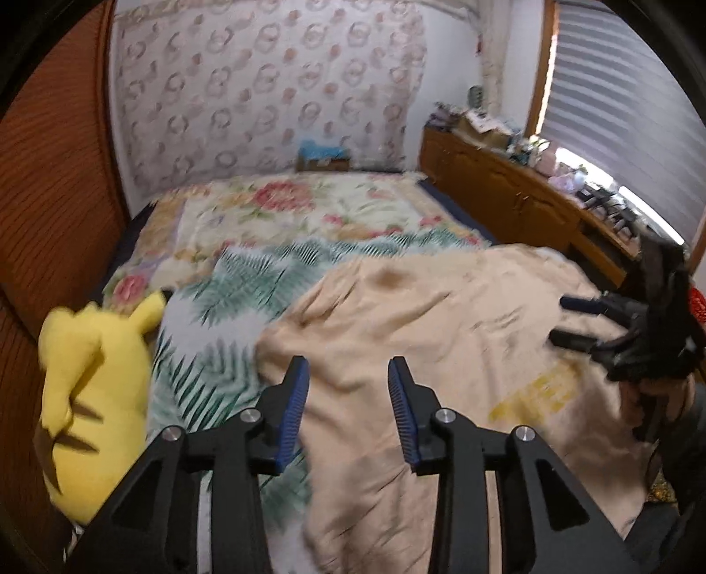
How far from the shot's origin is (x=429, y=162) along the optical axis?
1976 millimetres

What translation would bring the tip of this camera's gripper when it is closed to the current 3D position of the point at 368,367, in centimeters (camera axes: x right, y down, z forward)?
(1.5, 2.7, 8.9)

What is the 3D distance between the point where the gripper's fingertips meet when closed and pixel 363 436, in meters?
0.08

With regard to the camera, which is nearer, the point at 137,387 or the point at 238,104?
the point at 137,387

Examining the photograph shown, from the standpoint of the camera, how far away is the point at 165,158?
4.553 ft

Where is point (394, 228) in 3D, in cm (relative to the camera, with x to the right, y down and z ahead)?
(15.6, -23.1, 94.8)

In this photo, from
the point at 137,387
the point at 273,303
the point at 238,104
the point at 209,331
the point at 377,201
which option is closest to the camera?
the point at 209,331

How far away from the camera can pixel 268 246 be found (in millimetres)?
777

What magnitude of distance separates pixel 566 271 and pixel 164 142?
214.6cm

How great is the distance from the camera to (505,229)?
1.41 meters

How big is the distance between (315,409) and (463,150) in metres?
1.94

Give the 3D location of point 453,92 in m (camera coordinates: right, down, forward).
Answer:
(0.868, -1.688, 1.703)

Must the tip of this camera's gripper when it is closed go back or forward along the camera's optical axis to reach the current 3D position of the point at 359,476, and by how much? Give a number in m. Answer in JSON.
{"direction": "forward", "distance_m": 0.021}

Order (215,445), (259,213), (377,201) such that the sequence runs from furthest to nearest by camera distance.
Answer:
1. (377,201)
2. (259,213)
3. (215,445)

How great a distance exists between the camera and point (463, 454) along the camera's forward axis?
5.8 centimetres

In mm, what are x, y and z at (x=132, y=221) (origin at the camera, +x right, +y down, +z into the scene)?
(-874, -287, 799)

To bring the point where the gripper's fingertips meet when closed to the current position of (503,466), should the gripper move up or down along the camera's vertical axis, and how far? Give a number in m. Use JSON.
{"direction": "down", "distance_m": 0.017}

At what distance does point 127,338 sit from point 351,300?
39.8 centimetres

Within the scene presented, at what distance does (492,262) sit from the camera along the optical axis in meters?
0.36

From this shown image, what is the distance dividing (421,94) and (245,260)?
6.443ft

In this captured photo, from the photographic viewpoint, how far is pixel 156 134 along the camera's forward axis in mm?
1246

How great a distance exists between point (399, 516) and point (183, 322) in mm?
256

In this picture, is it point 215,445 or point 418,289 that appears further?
point 418,289

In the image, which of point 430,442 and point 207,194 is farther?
point 207,194

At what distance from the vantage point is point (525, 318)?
284mm

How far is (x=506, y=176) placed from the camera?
1.30 m

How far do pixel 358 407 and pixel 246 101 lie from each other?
1.92 metres
